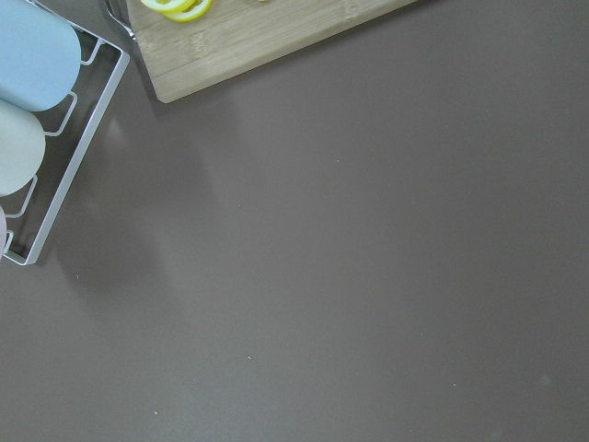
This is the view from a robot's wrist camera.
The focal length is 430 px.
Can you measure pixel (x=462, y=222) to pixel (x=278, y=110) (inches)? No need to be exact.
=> 8 inches
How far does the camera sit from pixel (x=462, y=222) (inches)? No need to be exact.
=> 15 inches
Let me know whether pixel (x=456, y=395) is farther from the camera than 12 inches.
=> Yes
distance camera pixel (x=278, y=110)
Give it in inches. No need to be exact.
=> 15 inches
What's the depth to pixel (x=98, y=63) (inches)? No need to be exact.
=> 16 inches
